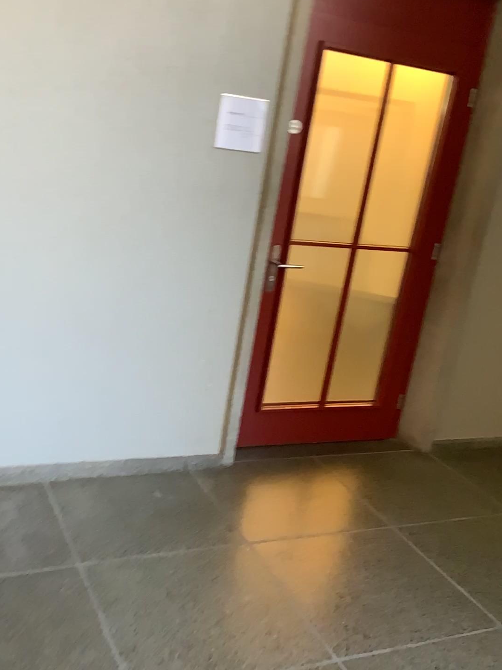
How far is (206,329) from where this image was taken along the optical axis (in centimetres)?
338

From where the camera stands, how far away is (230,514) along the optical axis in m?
3.20

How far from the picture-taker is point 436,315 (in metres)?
4.01

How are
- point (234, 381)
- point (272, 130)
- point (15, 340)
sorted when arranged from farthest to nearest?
point (234, 381), point (272, 130), point (15, 340)

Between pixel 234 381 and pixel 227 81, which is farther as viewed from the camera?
pixel 234 381

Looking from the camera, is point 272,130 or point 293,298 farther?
point 293,298

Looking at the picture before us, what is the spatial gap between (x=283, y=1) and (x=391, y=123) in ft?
2.88

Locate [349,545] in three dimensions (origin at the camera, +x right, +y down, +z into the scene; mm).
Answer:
(411, 881, 3110)

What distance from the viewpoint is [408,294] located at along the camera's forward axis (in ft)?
13.2

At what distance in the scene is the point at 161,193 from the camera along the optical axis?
3071 millimetres

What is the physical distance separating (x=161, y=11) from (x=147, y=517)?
201 cm

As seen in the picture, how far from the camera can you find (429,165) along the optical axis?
384 cm

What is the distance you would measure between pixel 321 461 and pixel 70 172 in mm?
1957

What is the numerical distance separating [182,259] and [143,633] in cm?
154

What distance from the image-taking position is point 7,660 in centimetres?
216

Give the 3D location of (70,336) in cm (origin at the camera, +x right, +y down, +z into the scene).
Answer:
(-76, 1, 310)

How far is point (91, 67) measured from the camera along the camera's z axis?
2787mm

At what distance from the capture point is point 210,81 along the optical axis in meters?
3.02

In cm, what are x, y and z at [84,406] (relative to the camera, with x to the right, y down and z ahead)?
(-73, 31, 323)

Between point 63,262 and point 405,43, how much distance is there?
192 centimetres

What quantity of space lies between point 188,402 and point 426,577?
1278 millimetres

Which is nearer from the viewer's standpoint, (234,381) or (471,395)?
(234,381)

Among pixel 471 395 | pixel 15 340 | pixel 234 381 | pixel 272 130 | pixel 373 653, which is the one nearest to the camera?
pixel 373 653
